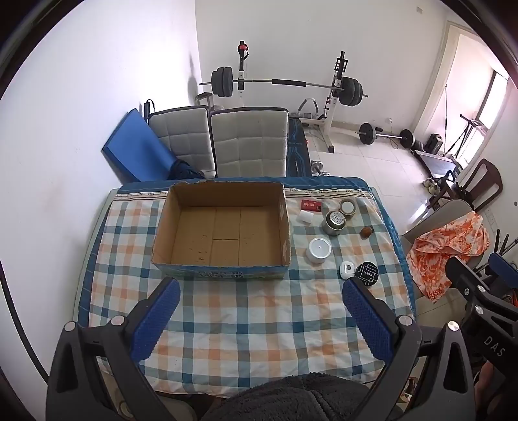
Quick one: is the small white cylinder @ [319, 249] under 0.2m wide?
Answer:
yes
